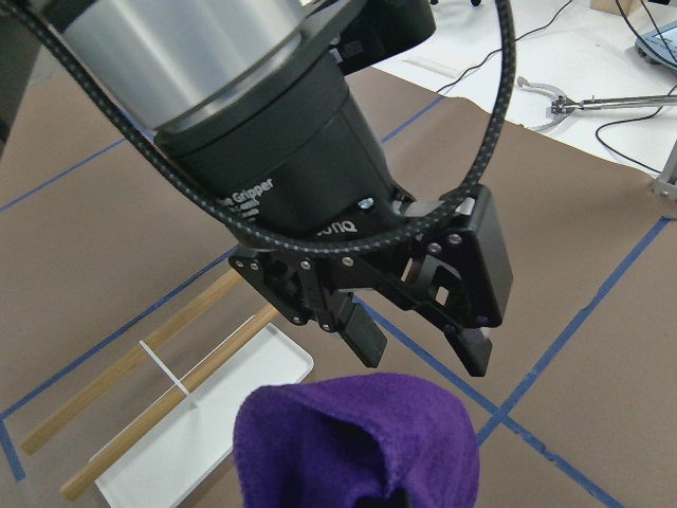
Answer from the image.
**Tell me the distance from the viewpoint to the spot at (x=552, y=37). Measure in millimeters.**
1118 mm

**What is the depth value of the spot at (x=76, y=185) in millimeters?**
864 mm

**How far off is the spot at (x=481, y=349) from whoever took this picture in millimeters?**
250 mm

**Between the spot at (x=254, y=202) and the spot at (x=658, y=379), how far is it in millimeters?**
483 mm

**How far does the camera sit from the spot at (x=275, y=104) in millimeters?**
171 mm

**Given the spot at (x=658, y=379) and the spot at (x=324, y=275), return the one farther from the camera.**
the spot at (x=658, y=379)

